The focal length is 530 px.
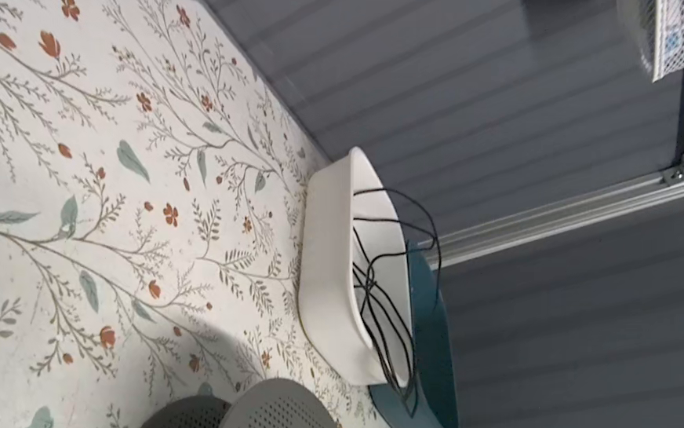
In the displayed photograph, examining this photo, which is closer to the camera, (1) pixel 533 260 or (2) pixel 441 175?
(2) pixel 441 175

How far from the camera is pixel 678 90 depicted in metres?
0.760

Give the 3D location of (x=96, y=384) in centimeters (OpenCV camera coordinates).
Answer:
(-13.4, 8.6, 26.3)

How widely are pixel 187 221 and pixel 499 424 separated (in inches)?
25.75

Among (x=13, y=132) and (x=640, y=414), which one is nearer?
(x=13, y=132)

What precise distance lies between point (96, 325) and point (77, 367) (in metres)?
0.027

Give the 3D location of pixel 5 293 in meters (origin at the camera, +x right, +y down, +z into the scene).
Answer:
(-0.161, 0.035, 0.230)

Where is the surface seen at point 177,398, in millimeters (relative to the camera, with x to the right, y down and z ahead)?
(-106, 111, 318)

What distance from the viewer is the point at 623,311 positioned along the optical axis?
851 mm

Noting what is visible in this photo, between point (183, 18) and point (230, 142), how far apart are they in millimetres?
109

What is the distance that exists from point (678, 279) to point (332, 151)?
1.735 ft

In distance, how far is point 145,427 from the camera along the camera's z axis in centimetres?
28.5

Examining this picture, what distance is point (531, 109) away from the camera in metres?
0.758

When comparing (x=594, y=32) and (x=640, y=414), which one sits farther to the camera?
(x=640, y=414)

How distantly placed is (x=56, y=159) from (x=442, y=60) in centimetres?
49.4

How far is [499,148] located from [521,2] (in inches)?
9.22

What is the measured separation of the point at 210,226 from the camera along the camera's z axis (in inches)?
16.29

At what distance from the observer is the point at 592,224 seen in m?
0.928

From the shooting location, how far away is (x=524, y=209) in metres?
0.952

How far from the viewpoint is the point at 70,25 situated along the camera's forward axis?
328 millimetres

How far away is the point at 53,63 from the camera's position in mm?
306

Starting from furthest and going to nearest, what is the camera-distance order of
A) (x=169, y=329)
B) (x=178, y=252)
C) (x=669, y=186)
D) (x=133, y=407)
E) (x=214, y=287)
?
(x=669, y=186)
(x=214, y=287)
(x=178, y=252)
(x=169, y=329)
(x=133, y=407)

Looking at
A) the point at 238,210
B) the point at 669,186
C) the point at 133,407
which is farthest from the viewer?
the point at 669,186
